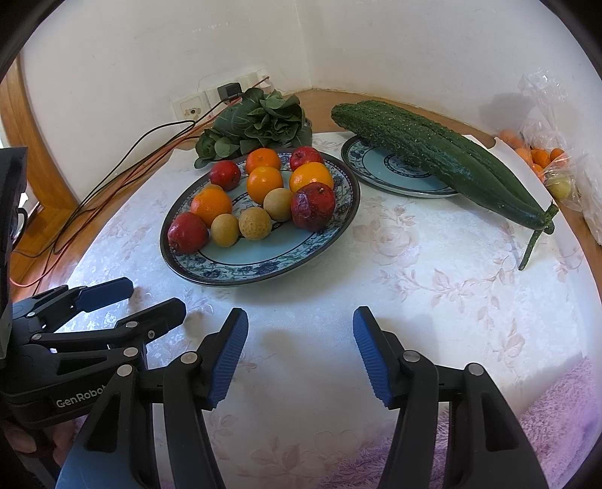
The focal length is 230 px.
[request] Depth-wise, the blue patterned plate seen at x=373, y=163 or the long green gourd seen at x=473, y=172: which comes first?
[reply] long green gourd
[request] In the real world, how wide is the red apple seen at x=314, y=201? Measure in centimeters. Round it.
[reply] 3
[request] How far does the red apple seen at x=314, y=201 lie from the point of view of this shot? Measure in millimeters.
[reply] 147
